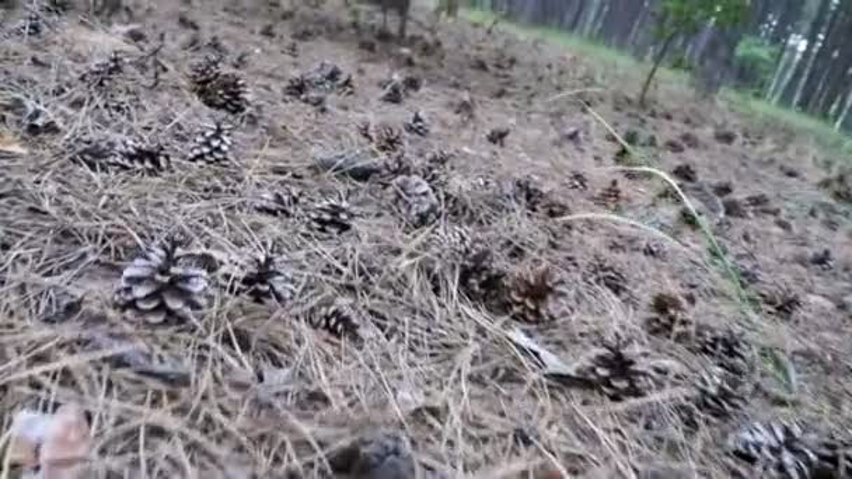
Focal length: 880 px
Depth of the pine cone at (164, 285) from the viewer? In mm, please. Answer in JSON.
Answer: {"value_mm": 438}
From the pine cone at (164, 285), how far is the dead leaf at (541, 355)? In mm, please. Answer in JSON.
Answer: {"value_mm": 206}
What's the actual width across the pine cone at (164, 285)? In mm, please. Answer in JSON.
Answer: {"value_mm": 49}
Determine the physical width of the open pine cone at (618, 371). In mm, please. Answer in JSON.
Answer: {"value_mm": 44}
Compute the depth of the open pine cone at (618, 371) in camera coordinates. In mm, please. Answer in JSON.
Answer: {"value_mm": 481}
